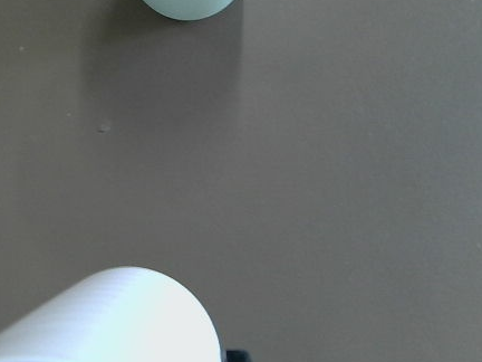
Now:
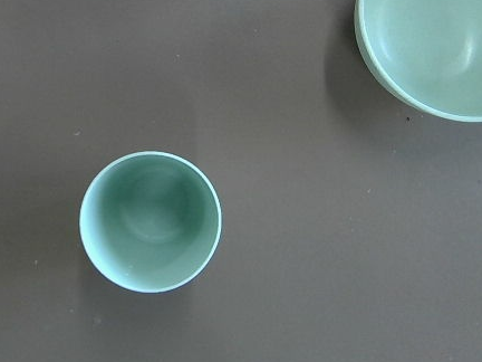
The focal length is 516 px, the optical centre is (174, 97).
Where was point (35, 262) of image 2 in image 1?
[21, 50]
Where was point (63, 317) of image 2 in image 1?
[57, 125]
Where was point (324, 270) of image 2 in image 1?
[435, 58]
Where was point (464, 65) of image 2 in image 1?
out of view
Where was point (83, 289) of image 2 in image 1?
[86, 87]
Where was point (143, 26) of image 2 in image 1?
out of view
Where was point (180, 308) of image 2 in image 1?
[224, 112]
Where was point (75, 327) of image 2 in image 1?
[74, 139]
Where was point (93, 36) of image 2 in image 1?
out of view
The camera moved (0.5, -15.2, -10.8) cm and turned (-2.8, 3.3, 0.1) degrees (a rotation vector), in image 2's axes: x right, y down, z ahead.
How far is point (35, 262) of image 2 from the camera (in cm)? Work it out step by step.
Match in image 1: (21, 50)
Lens distortion: small
With the camera's turn undone = (21, 50) rotated by (2.8, -3.3, -0.1) degrees = (-13, 24)
Shift in y = 24 - 262 = -238 px
Pixels from centre = 24 - 97 = -73 px
Depth = (focal length * move down - pixels from centre * move ahead) / shift = (516 * (-15.2) - (-73) * (-10.8)) / (-238) = (-7843.2 - 788.4) / (-238) = -8631.6 / (-238) = 36.3 cm
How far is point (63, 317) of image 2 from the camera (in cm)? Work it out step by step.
Match in image 1: (57, 125)
Lens distortion: small
With the camera's turn undone = (57, 125) rotated by (2.8, -3.3, -0.1) degrees = (26, 100)
Shift in y = 100 - 317 = -217 px
Pixels from centre = 100 - 97 = 3 px
Depth = (focal length * move down - pixels from centre * move ahead) / shift = (516 * (-15.2) - 3 * (-10.8)) / (-217) = (-7843.2 - (-32.4)) / (-217) = -7810.8 / (-217) = 36.0 cm
